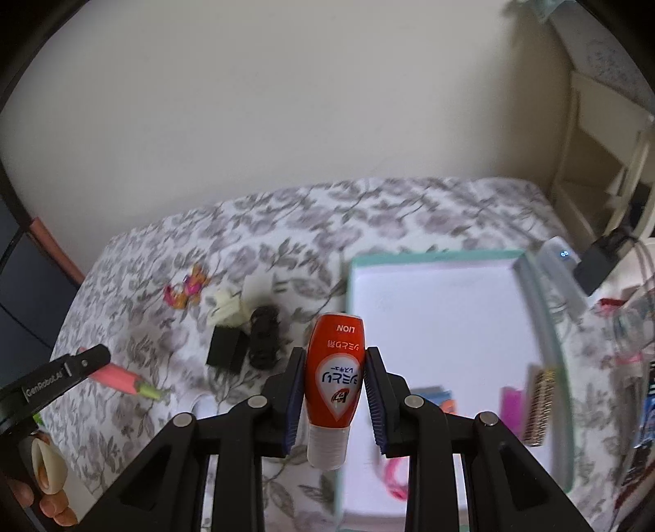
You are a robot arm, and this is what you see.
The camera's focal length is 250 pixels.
<question>distance the tray at (x=434, y=256) and the spot at (x=534, y=244)
Give it in cm. Digits only.</question>
<answer>18</answer>
<question>distance the floral blanket at (x=287, y=229) and the orange bottle at (x=335, y=375)
Give it in cm. Digits only.</question>
<answer>33</answer>
<question>distance the spot at (x=293, y=150) and the magenta block at (x=512, y=411)
Give it in cm. Digits only.</question>
<answer>52</answer>
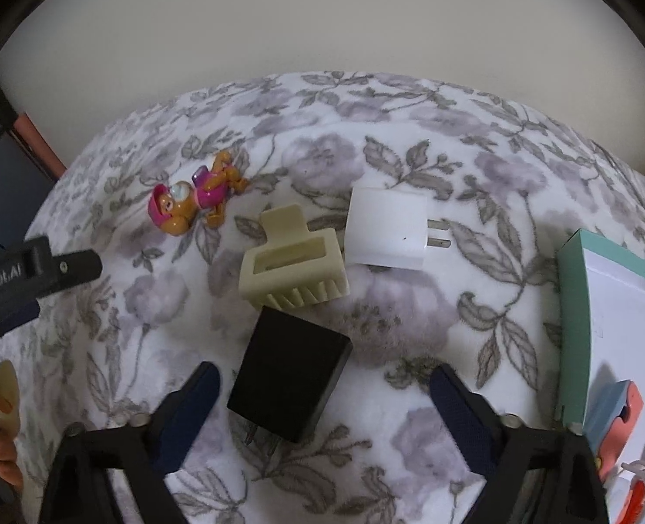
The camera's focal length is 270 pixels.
<question>distance the spot at (x=419, y=303) and the white plug adapter at (x=385, y=233)
Give it in cm. Digits only.</question>
<answer>4</answer>
<question>distance the black plug adapter at (x=289, y=375) and the floral cloth at (x=404, y=438)
Give it in cm. Digits only.</question>
<answer>6</answer>
<question>distance the spot at (x=381, y=436) and the spot at (x=324, y=87)
Give it in cm. Digits only.</question>
<answer>33</answer>
